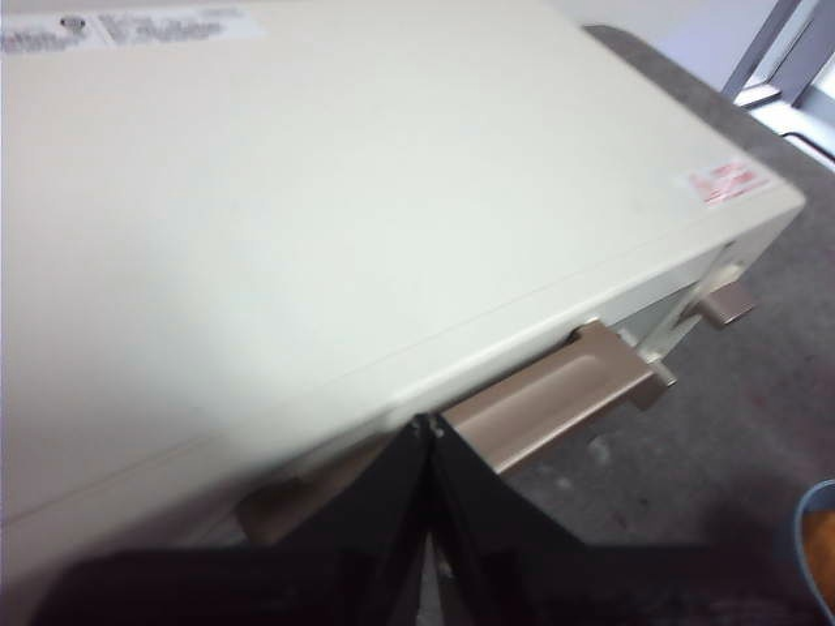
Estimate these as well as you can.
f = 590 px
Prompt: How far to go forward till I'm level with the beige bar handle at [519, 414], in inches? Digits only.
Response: 2.1

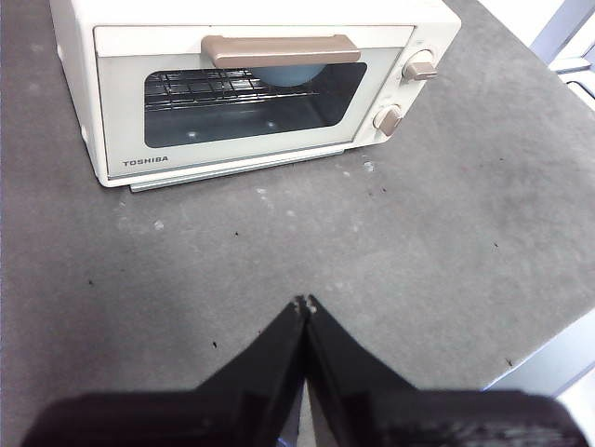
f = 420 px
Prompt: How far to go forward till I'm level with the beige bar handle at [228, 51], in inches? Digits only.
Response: 9.2

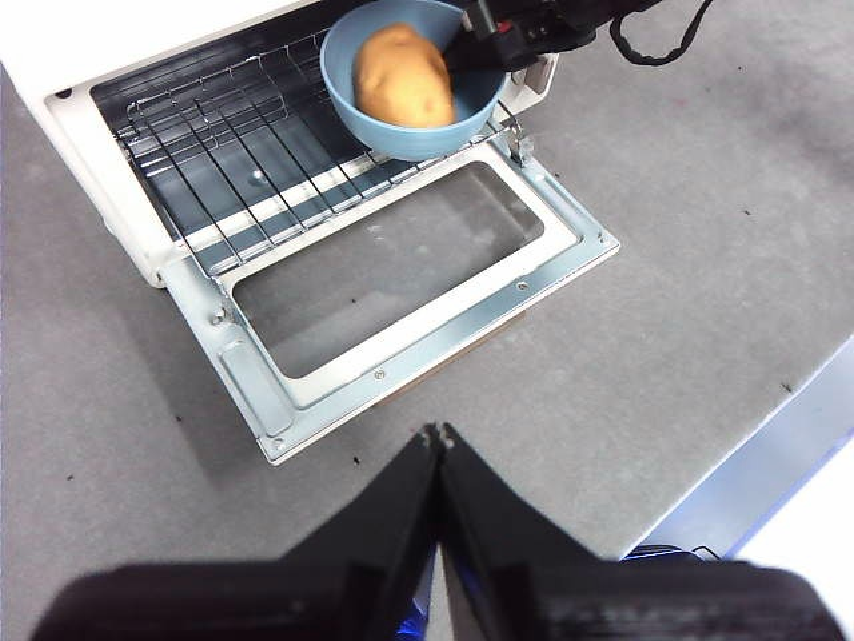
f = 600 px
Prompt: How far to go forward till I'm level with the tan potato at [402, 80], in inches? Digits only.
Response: 11.8

